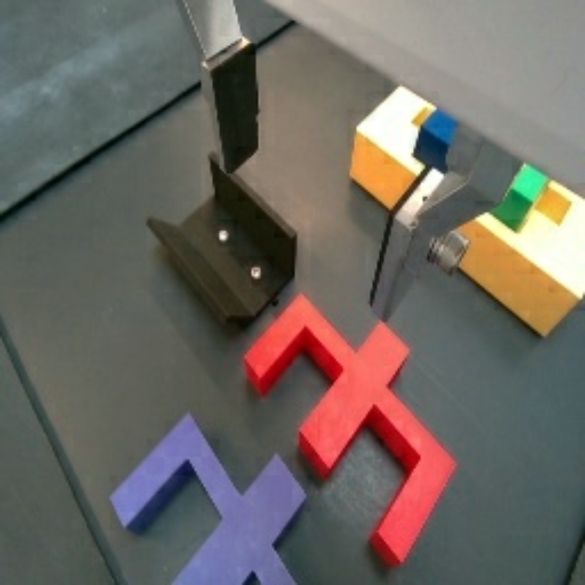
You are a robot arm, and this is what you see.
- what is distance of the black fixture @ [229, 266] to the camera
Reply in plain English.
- In this image, the depth of the black fixture @ [229, 266] is roughly 35.8 cm.
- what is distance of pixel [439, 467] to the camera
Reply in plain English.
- In this image, the depth of pixel [439, 467] is roughly 25.3 cm.
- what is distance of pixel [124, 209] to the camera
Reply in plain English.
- In this image, the depth of pixel [124, 209] is roughly 40.2 cm.
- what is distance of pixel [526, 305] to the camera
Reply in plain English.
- In this image, the depth of pixel [526, 305] is roughly 32.3 cm.
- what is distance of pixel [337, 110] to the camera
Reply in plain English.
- In this image, the depth of pixel [337, 110] is roughly 47.7 cm.
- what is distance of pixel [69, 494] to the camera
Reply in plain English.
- In this image, the depth of pixel [69, 494] is roughly 26.5 cm.
